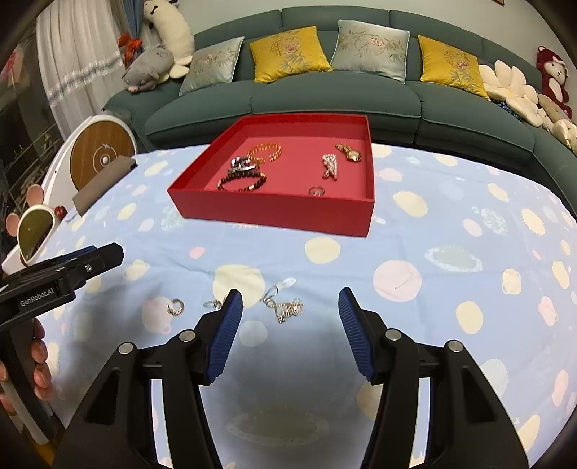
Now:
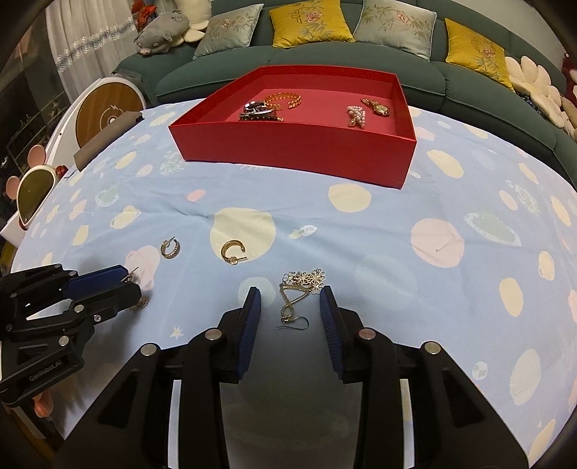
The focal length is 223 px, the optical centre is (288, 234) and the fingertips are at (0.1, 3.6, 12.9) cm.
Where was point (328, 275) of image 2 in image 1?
[305, 315]
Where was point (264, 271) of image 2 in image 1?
[256, 315]
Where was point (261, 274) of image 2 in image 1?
[254, 317]
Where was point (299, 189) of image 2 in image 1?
[281, 246]
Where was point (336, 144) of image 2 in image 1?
[307, 209]
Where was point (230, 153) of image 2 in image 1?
[222, 213]
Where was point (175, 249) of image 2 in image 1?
[180, 308]
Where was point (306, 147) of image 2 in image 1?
[284, 212]
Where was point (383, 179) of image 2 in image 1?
[350, 231]
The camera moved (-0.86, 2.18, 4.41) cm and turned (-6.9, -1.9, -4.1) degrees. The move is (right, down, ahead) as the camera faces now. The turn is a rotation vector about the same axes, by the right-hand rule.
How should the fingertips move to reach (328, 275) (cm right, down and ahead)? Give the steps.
In image 1: (305, 315)
Lens distortion: small
Corrected for the turn = (305, 315) rotated by (6.9, 1.9, 4.1) degrees = (307, 287)
Disparity in x = 307 - 328 = -21 px
Pixels from centre = 307 - 288 = 19 px
Depth = (focal length * move right - pixels from centre * move ahead) / disparity = (223 * (-0.86) - 19 * 4.41) / (-21) = (-191.78 - 83.79) / (-21) = -275.57 / (-21) = 13.1 cm
Right of the camera = (x - centre x) * depth / focal length = (328 - 288) * 13.1 / 223 = 2.3 cm
Down from the camera = (y - centre y) * depth / focal length = (275 - 234) * 13.1 / 223 = 2.4 cm
From the fingertips = (right, down, depth) - fingertips = (2.3, 2.4, 13.1) - (0.1, 3.6, 12.9) = (2.2, -1.2, 0.2) cm
Between the fingers? maybe
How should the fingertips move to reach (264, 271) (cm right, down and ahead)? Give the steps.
In image 1: (256, 315)
Lens distortion: too large to triangulate
Estimated depth: about 14.2 cm
Right of the camera = (x - centre x) * depth / focal length = (264 - 288) * 14.2 / 223 = -1.5 cm
Down from the camera = (y - centre y) * depth / focal length = (271 - 234) * 14.2 / 223 = 2.4 cm
From the fingertips = (right, down, depth) - fingertips = (-1.5, 2.4, 14.2) - (0.1, 3.6, 12.9) = (-1.6, -1.2, 1.3) cm
Between the fingers? no
